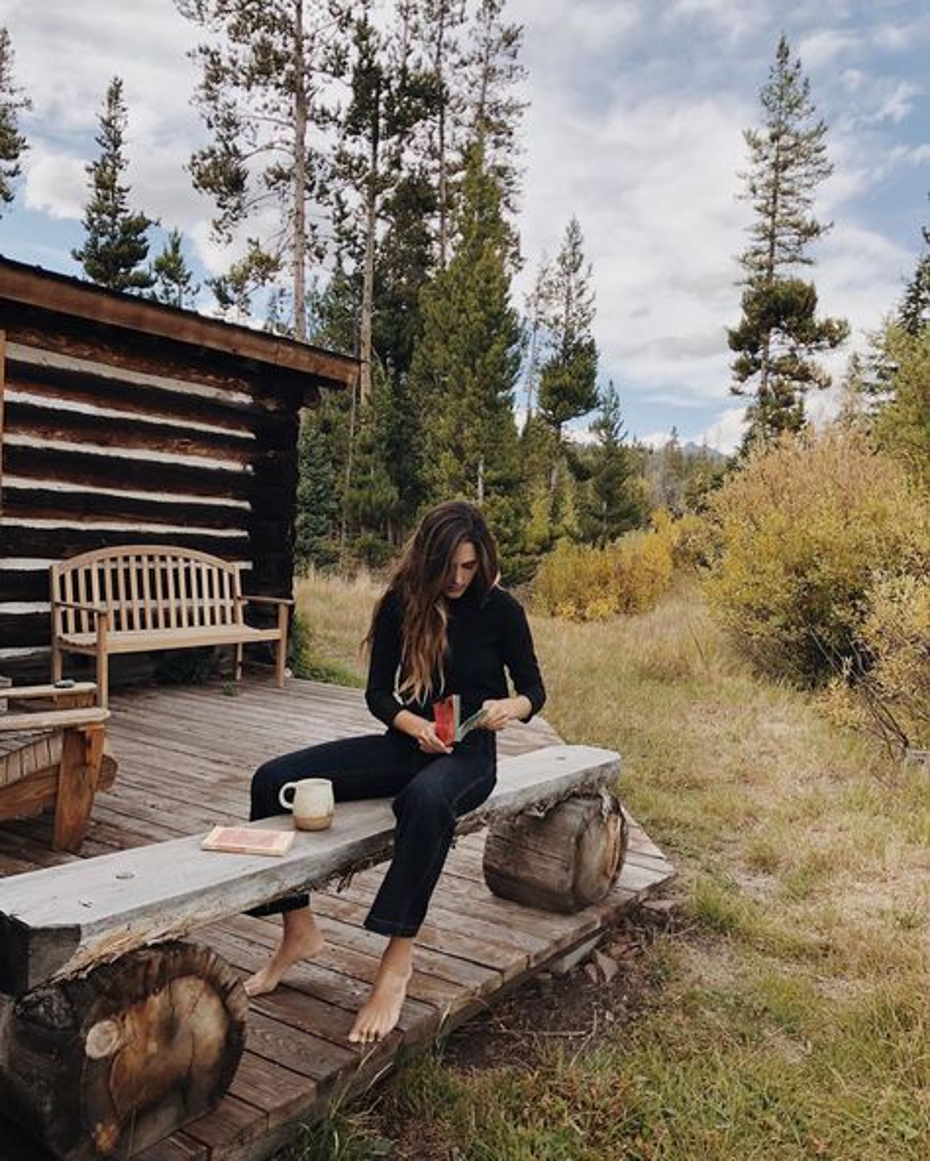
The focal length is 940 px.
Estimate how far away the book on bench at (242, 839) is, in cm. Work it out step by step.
Opposite edges: (204, 838), (292, 844)
Real size ≈ 23.8 cm
Size in the image = sqrt((292 - 204)^2 + (844 - 838)^2) = 88 px
Distance from the camera = focal length * real size / size in the image = 940 * 23.8 / 88 = 254.2 cm
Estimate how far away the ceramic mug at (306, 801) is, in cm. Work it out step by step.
Opposite edges: (279, 804), (335, 804)
Real size ≈ 15.9 cm
Size in the image = 335 - 279 = 56 px
Distance from the camera = focal length * real size / size in the image = 940 * 15.9 / 56 = 266.9 cm
